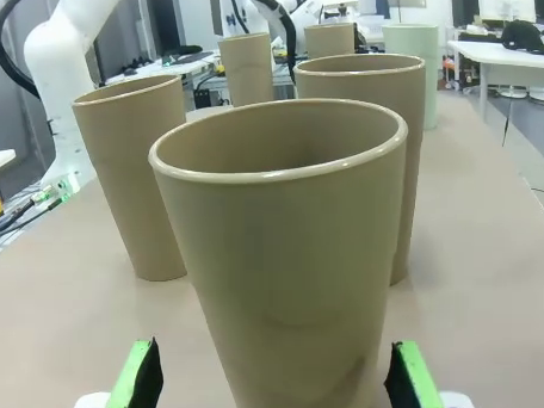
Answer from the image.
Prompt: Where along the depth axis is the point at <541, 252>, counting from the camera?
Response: About 315 mm

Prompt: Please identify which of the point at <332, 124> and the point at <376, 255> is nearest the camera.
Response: The point at <376, 255>

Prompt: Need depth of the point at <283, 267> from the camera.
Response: About 124 mm

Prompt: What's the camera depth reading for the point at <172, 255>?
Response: About 341 mm

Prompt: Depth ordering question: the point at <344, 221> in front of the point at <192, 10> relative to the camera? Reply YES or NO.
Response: YES

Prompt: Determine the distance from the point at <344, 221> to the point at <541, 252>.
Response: About 288 mm

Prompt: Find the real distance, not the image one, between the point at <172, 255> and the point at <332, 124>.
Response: About 208 mm

